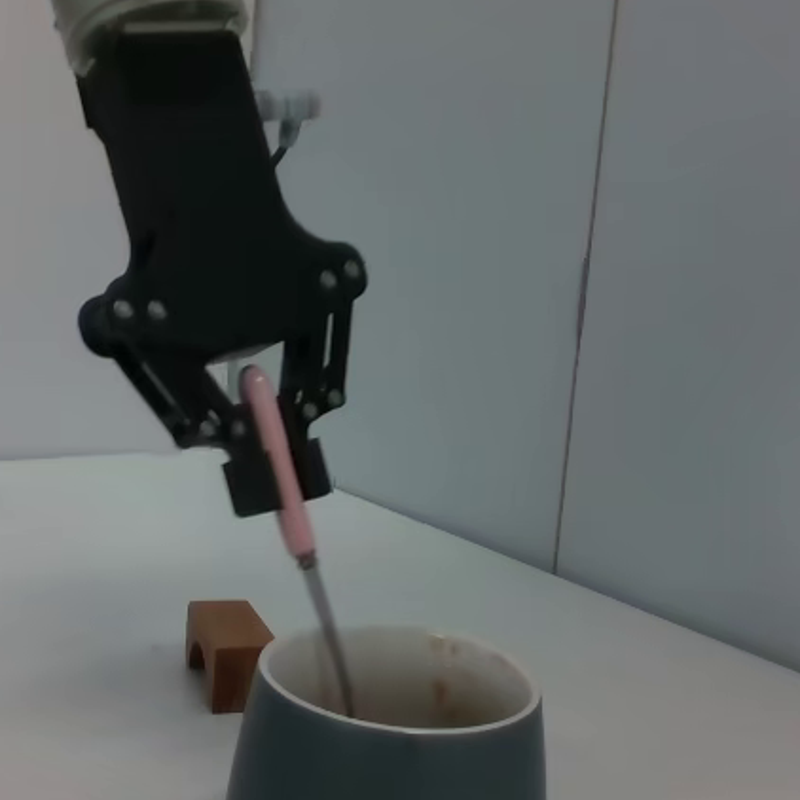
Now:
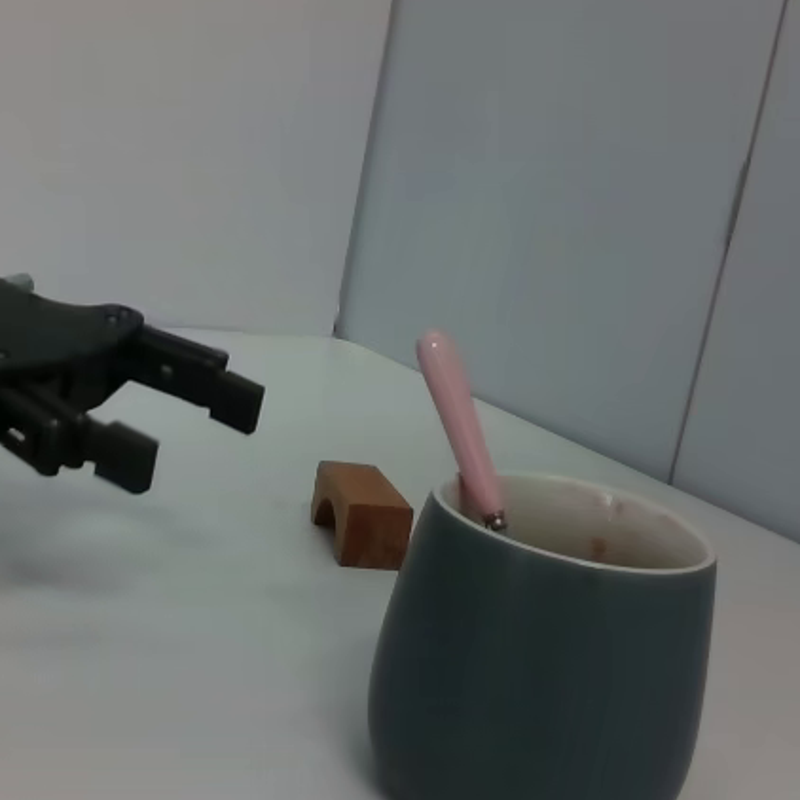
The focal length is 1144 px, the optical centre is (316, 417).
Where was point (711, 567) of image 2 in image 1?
[537, 708]
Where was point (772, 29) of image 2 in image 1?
[595, 131]
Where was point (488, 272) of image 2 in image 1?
[362, 375]
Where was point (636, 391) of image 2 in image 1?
[512, 483]
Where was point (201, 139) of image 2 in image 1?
[68, 268]
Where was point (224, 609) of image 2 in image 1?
[87, 782]
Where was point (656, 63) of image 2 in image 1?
[495, 168]
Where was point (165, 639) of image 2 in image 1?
out of view
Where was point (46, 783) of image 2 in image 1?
out of view
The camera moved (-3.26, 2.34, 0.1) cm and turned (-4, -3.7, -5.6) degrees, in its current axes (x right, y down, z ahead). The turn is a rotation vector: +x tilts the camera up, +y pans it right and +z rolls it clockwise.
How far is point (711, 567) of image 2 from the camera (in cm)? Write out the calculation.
In image 1: (537, 708)
Lens distortion: small
With the camera's turn undone = (537, 708) rotated by (4, 3.7, 5.6) degrees = (585, 651)
Parallax in x = 585 - 711 = -126 px
Pixels from centre = 585 - 316 = 269 px
Depth = (focal length * move right - pixels from centre * move ahead) / parallax = (1144 * (-3.26) - 269 * 0.1) / (-126) = (-3729.44 - 26.9) / (-126) = -3756.34 / (-126) = 29.8 cm
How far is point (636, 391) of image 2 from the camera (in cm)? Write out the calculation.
In image 1: (512, 483)
Lens distortion: small
With the camera's turn undone = (512, 483) rotated by (4, 3.7, 5.6) degrees = (585, 426)
Parallax in x = 585 - 636 = -51 px
Pixels from centre = 585 - 316 = 269 px
Depth = (focal length * move right - pixels from centre * move ahead) / parallax = (1144 * (-3.26) - 269 * 0.1) / (-51) = (-3729.44 - 26.9) / (-51) = -3756.34 / (-51) = 73.7 cm
